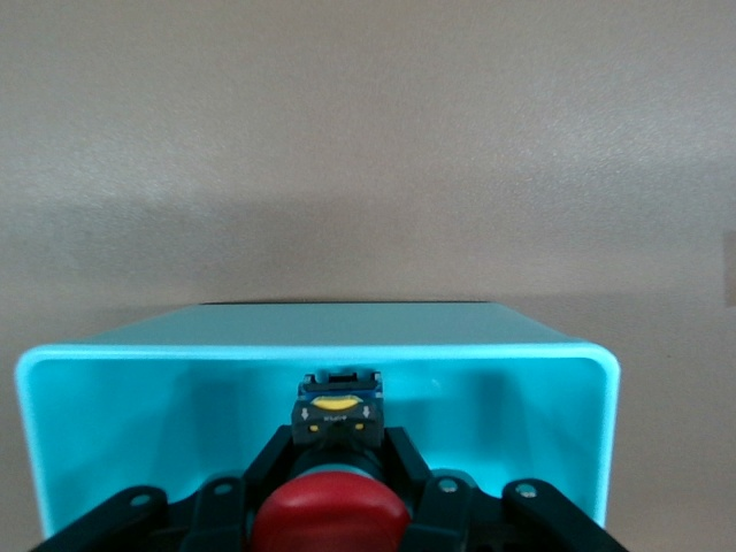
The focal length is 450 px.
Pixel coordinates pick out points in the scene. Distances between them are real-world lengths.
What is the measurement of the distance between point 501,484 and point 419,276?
0.308 ft

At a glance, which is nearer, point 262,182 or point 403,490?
point 403,490

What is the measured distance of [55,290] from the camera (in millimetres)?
174

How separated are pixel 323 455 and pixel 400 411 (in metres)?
0.066

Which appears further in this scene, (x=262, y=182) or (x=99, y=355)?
(x=262, y=182)

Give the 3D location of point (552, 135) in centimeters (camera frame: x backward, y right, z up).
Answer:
(-15.8, 6.5, 5.2)

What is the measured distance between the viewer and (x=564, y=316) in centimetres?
17.0

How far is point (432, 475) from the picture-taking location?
0.116 metres

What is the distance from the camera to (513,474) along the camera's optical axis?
0.171 meters

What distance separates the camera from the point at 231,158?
163mm

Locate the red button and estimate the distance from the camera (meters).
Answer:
(330, 515), 0.095 meters

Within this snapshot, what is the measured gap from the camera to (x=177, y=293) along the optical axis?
172mm

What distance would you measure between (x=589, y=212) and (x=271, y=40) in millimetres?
129

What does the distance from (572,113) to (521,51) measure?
0.028m

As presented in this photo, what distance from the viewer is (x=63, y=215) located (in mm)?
168

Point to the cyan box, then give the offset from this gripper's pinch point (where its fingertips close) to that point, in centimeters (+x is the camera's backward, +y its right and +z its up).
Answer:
(116,397), offset (3.2, -6.6, 2.8)

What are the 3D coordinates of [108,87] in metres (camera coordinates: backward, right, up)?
(-0.159, -0.095, 0.070)

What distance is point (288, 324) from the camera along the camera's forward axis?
5.15 inches

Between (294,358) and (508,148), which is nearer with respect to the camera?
(294,358)
